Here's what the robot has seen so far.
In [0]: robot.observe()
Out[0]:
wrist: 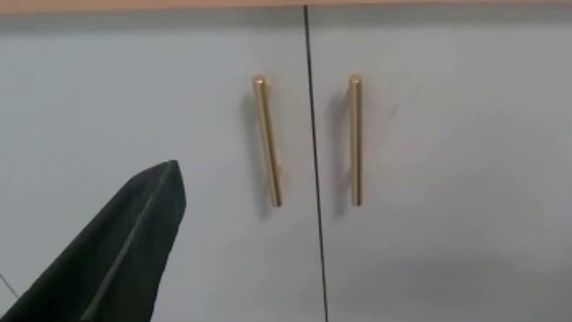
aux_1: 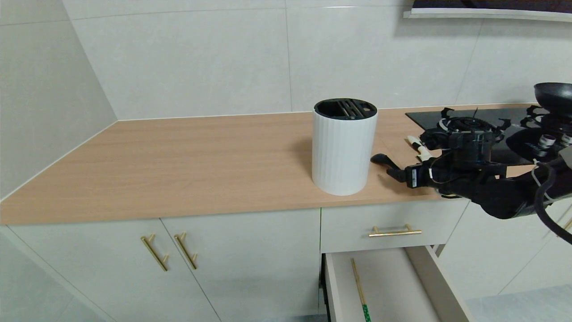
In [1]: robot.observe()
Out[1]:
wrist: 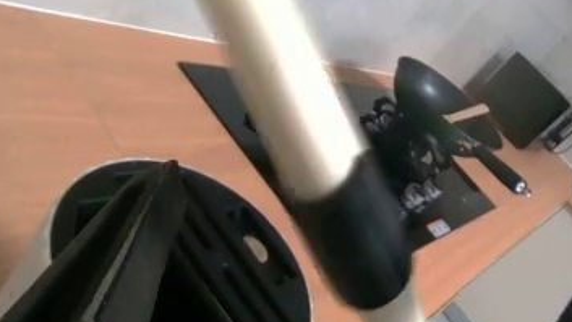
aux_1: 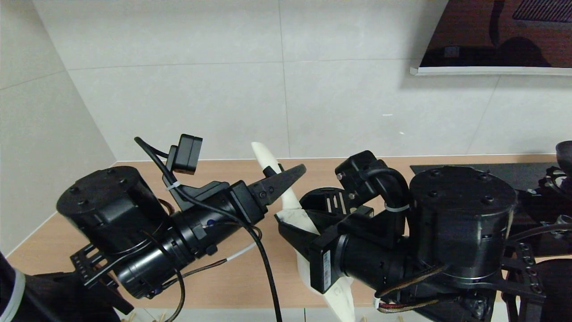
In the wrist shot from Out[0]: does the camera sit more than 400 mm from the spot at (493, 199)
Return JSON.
{"result": true}

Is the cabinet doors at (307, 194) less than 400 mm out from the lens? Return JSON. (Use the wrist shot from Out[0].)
{"result": false}

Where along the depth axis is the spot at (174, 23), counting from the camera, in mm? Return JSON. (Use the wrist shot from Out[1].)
{"result_mm": 794}

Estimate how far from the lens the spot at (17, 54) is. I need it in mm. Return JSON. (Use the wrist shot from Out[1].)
{"result_mm": 613}

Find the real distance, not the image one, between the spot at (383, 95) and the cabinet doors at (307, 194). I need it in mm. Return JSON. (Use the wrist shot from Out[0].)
{"result_mm": 149}

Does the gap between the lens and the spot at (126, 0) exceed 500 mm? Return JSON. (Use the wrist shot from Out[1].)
{"result": true}

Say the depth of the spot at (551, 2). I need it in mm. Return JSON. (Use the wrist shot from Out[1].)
{"result_mm": 1595}

